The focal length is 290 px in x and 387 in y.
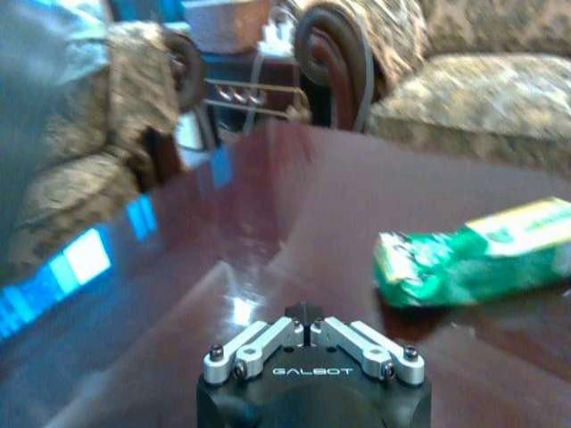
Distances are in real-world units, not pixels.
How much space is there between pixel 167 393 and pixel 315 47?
100.3cm

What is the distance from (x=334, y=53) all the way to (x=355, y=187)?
2.230ft

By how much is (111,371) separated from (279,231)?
0.221 metres

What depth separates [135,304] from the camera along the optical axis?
0.325 m

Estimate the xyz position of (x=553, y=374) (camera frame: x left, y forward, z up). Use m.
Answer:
(-0.209, 0.227, -0.092)

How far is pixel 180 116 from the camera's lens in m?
0.984

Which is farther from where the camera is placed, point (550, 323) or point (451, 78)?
point (451, 78)

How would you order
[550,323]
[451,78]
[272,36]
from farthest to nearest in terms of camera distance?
[272,36] → [451,78] → [550,323]

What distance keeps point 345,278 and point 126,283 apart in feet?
0.860

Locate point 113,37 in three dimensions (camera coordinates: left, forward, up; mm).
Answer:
(522, 862, 411)

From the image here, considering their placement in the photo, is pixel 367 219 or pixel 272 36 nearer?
pixel 367 219

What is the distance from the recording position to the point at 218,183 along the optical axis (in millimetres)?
510

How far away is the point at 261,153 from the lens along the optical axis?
58.5 cm

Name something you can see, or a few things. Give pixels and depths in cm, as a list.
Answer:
- green packet [472, 259]: 26.1 cm

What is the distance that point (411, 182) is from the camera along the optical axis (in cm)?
46.1

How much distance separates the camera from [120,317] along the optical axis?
1.027ft

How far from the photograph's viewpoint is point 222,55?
1.514 metres

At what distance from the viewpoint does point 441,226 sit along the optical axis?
0.375 meters
